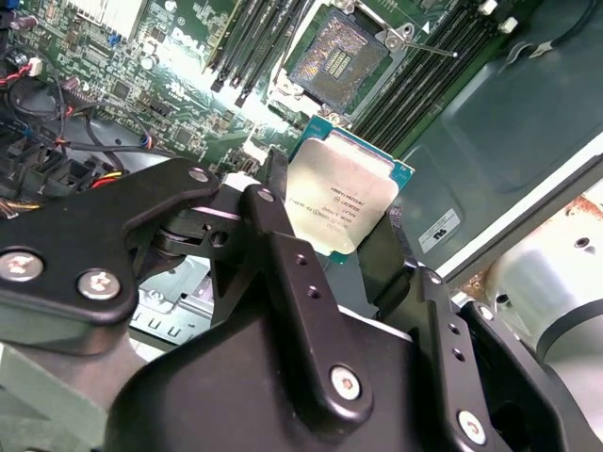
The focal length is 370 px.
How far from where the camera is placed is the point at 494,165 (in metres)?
0.219

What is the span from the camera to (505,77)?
255 mm

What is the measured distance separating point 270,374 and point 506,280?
38.6cm

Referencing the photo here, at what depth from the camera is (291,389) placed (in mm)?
64

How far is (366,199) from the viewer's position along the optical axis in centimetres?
14.6

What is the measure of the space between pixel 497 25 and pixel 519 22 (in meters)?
0.019

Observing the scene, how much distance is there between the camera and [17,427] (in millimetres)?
60

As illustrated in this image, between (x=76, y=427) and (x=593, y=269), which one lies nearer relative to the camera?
(x=76, y=427)

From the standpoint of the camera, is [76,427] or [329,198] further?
[329,198]

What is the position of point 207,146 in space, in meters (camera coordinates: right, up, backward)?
(-0.080, 0.067, -0.324)

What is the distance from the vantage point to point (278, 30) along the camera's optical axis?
267 mm

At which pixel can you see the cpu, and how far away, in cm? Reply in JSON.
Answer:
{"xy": [345, 192], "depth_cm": 14.6}

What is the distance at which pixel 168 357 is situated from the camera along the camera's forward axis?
0.060 meters

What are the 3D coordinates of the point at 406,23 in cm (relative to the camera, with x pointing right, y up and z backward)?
(7.5, 14.3, -26.2)

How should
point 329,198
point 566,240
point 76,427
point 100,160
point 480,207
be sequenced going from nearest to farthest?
point 76,427, point 329,198, point 480,207, point 100,160, point 566,240

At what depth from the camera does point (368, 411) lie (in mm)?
61

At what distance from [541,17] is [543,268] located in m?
0.221

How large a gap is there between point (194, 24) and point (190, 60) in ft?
0.083
